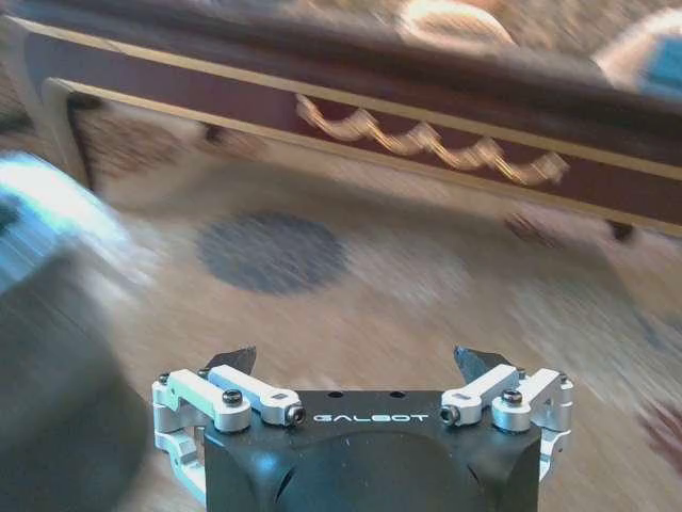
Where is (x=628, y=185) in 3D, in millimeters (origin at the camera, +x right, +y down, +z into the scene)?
(494, -125, 698)

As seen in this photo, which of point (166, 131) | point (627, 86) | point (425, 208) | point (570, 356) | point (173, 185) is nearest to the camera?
point (627, 86)

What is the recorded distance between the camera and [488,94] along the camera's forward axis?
2.185 feet

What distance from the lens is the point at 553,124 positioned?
0.672 metres

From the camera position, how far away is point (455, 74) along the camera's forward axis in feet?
2.138

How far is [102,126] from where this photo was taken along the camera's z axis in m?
1.539

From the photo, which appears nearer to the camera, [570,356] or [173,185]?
[570,356]

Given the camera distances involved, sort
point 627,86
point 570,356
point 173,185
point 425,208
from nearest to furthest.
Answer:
1. point 627,86
2. point 570,356
3. point 173,185
4. point 425,208

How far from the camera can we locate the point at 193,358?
0.710 metres

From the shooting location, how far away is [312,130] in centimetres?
77.5

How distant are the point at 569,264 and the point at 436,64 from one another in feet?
2.873

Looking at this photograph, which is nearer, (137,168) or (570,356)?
(570,356)

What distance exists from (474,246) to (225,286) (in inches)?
29.06

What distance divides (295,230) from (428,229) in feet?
1.375

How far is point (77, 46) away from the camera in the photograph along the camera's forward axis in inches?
31.00

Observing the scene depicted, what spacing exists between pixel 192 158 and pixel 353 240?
677 mm

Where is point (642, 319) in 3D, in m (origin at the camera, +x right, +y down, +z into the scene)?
(0.784, 0.155, 1.057)

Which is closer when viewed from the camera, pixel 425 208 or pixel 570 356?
pixel 570 356

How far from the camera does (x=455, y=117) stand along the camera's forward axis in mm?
703

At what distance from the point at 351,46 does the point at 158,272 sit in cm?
59.1

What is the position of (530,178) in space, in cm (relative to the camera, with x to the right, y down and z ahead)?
(34.2, -14.2, 73.2)

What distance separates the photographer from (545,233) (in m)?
1.406

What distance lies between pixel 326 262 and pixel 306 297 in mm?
149
